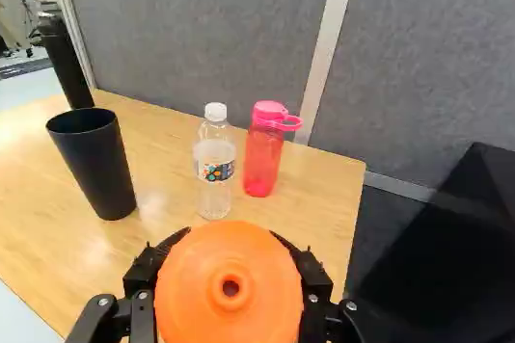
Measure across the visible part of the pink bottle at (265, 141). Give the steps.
Real span: about 16.9 cm
Edge pixels: (244, 189), (282, 105)
Apparent span = sqrt((282 - 244)^2 + (189 - 105)^2) = 92 px
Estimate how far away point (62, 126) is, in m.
0.344
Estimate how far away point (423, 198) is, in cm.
58.5
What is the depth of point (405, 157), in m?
0.556
